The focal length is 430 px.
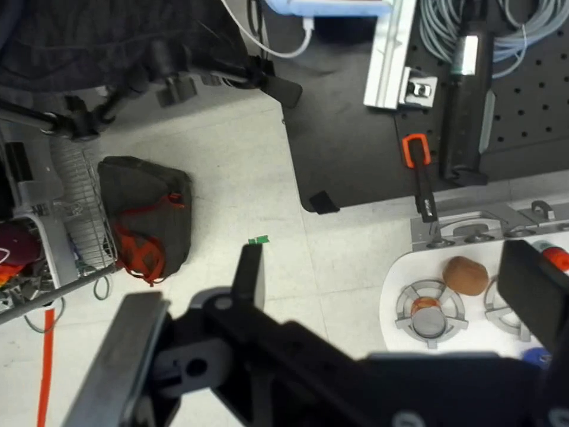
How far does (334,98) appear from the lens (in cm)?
56.5

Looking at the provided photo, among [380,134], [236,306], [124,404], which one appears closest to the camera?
[124,404]

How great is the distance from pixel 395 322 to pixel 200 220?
820 millimetres

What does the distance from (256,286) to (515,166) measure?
492 millimetres

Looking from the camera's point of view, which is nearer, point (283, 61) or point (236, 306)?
point (236, 306)

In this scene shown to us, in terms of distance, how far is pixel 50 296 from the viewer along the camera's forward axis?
4.137 ft

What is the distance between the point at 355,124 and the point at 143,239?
1.023 meters

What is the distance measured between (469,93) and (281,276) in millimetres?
1041

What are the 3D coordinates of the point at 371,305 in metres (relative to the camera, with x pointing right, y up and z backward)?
(0.276, -0.293, -1.367)

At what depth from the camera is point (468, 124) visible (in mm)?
491

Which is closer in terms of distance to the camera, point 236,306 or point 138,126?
point 236,306

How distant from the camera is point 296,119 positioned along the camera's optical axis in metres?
0.585

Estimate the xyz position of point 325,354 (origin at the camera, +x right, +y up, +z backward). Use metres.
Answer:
(0.008, -0.029, -0.088)

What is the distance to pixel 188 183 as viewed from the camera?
1450 mm

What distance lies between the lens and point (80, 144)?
4.954 ft

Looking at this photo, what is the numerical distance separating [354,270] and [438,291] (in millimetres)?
514

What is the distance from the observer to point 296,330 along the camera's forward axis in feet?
0.314

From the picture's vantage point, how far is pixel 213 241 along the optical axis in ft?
4.908

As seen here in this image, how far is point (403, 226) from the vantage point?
1.298 metres

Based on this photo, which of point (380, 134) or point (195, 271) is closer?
point (380, 134)

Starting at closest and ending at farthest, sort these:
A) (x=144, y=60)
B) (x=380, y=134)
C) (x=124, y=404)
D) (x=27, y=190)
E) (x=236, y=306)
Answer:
(x=124, y=404), (x=236, y=306), (x=144, y=60), (x=380, y=134), (x=27, y=190)

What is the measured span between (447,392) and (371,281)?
4.281 ft

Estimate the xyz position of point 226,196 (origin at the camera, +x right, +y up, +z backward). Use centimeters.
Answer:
(-19.3, 5.6, -145.7)
